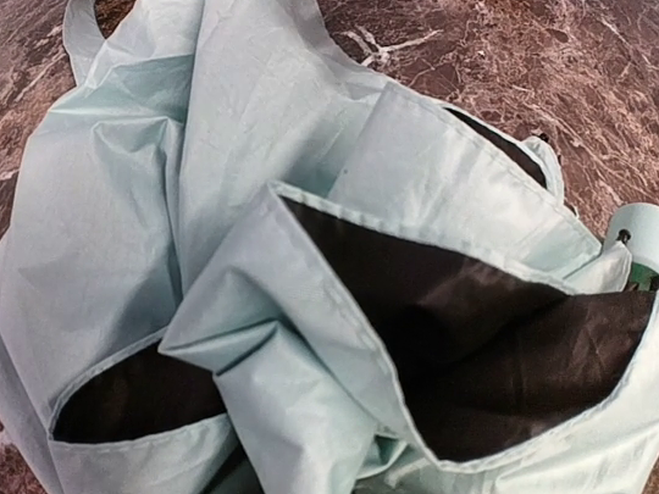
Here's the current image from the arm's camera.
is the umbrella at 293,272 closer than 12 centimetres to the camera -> Yep
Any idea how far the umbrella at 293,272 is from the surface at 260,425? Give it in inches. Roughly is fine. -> Approx. 1 inch
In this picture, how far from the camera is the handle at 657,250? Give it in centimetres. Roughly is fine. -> Approx. 9 centimetres
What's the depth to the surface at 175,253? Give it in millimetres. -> Approx. 113 millimetres
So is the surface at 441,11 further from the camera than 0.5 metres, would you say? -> Nope
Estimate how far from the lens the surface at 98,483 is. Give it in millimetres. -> Approx. 70 millimetres
